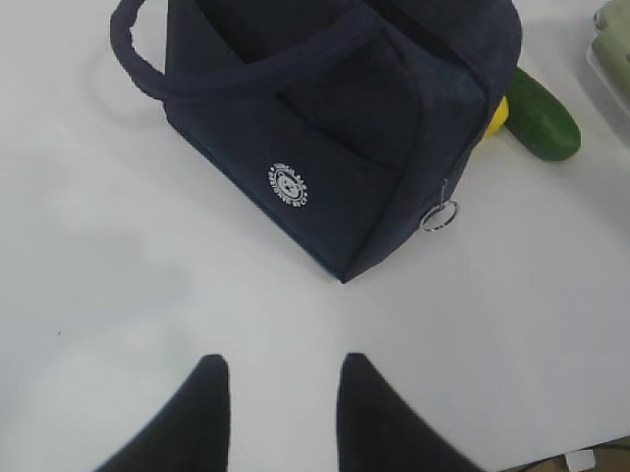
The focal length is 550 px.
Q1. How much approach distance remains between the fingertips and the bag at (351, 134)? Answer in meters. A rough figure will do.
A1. 0.20 meters.

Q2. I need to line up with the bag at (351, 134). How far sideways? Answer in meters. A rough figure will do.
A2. Right: 0.04 meters.

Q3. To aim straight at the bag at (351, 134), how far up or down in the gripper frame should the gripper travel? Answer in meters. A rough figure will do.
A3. Up: 0.03 meters.

